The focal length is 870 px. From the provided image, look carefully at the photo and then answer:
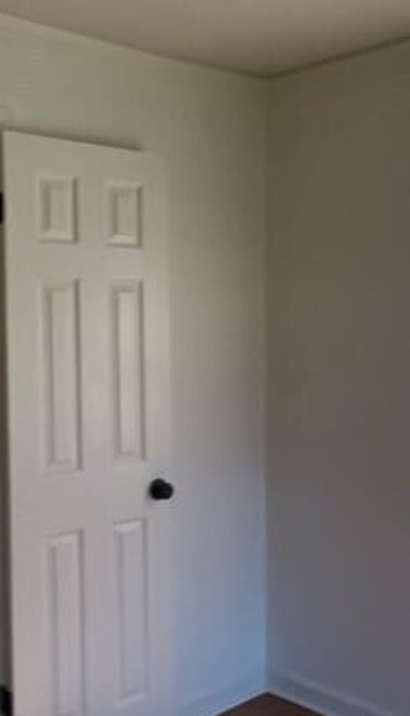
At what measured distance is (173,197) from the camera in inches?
125

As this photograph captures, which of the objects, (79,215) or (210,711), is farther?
(210,711)

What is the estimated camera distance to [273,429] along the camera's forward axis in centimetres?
353

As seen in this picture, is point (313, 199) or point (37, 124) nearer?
point (37, 124)

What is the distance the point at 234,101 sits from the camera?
337 centimetres

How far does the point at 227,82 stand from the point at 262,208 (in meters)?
0.50

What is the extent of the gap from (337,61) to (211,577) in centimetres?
201

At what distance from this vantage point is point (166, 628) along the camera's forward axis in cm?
309

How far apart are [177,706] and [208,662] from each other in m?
0.21

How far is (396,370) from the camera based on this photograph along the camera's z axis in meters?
3.07

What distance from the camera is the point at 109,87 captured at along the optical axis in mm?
2978

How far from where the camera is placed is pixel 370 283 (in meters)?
3.14

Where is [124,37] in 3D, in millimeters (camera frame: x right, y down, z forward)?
(-267, -1068, 2902)

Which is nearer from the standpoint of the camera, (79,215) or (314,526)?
(79,215)

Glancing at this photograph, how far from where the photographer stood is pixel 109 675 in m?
2.92

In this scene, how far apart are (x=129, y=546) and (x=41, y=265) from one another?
998 mm

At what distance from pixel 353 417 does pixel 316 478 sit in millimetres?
309

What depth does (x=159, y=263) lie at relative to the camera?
302 cm

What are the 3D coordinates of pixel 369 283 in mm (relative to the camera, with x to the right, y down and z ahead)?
(592, -270, 3146)

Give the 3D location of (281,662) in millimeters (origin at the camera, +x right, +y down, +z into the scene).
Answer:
(314, 1247, 3557)

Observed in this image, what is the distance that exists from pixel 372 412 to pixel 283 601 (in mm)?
926
